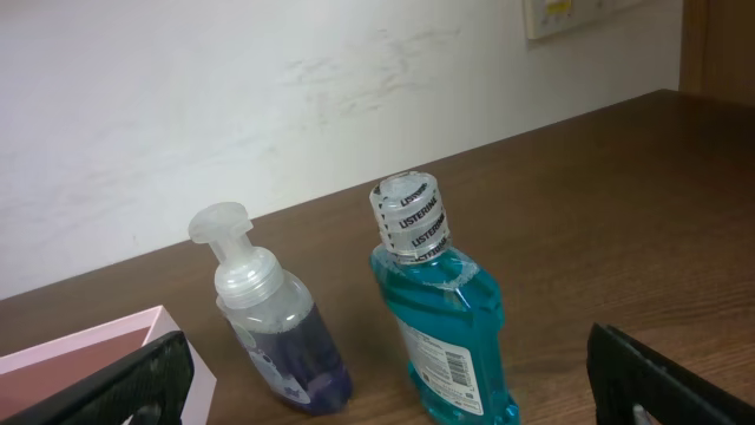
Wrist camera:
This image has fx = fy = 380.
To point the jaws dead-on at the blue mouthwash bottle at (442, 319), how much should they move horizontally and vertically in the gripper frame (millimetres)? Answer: 31 millimetres to the right, 46 millimetres down.
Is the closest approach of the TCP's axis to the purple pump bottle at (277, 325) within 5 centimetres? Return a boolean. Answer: False
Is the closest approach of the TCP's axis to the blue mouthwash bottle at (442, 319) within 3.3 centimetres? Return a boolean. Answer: False
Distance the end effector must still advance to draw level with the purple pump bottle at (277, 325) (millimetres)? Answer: 112 millimetres.
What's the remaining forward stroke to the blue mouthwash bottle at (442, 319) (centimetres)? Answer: 6.7 centimetres.
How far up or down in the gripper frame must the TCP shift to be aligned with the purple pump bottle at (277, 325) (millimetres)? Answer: 89 millimetres down.
